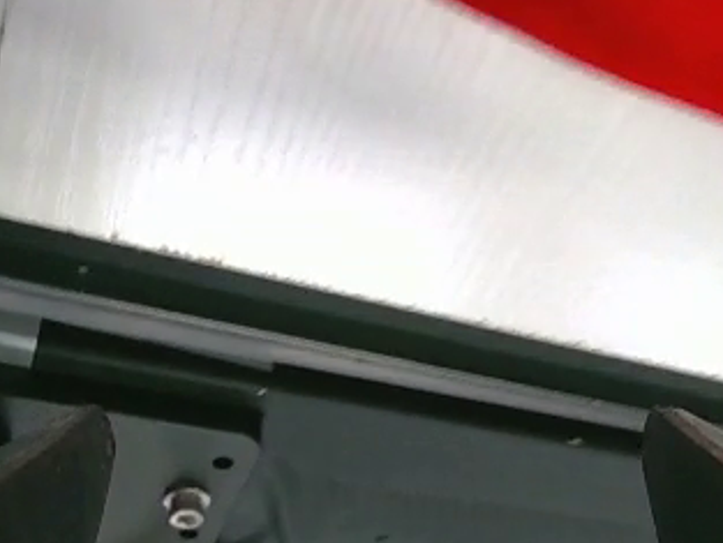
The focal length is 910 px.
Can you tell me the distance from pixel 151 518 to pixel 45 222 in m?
0.12

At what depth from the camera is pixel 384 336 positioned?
0.25 metres

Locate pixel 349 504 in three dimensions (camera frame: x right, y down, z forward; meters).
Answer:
(-0.004, 0.076, 0.291)

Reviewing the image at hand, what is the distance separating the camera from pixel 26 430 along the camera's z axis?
24.6 cm

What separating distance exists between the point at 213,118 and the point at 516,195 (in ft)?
0.23

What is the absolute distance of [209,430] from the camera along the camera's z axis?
256 millimetres

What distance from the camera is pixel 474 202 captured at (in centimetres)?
21.4

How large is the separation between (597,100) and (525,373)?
94mm

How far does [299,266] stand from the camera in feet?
0.73

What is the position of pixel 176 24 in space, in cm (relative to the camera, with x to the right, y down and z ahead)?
(-3.5, -4.7, 17.6)

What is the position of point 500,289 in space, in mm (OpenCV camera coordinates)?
(36, 5, 234)

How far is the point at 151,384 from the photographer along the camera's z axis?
0.25 meters

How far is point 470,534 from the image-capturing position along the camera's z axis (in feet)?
1.02

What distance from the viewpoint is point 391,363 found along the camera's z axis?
10.11 inches

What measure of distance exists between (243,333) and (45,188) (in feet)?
0.22

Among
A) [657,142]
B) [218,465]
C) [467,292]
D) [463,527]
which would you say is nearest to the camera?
[657,142]

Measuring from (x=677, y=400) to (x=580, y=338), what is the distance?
5.2 centimetres

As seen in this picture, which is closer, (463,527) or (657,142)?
(657,142)

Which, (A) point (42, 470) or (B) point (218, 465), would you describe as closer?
(A) point (42, 470)

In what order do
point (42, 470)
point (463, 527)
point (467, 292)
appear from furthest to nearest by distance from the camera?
1. point (463, 527)
2. point (467, 292)
3. point (42, 470)

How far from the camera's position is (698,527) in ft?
0.40

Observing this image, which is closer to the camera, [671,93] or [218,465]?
[671,93]

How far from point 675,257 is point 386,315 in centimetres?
7.6
